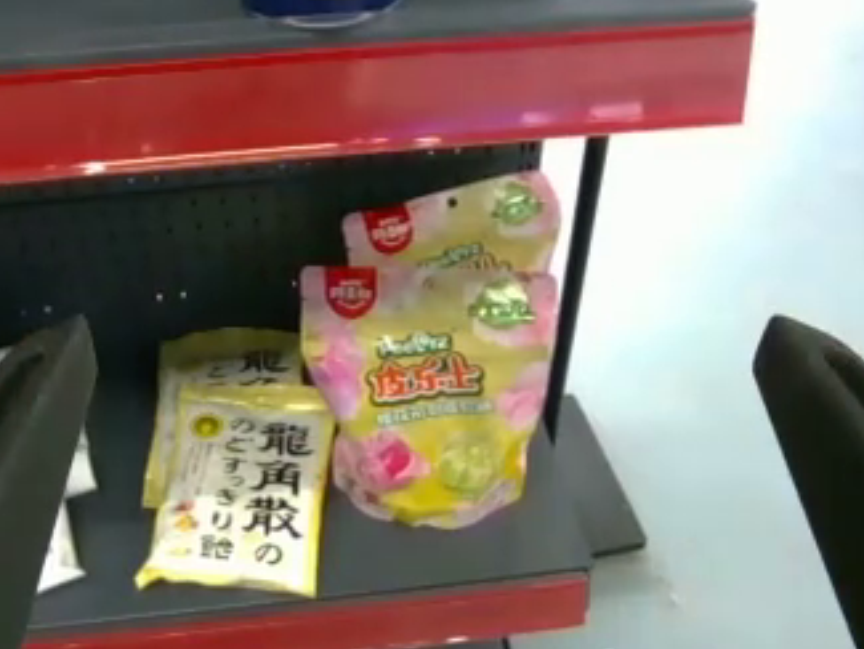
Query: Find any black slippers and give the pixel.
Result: Not in view.
Query: Locate a pink-green bag with one point.
Result: (445, 365)
Query: the yellow bag seen at (243, 464), width
Result: 12.1 centimetres.
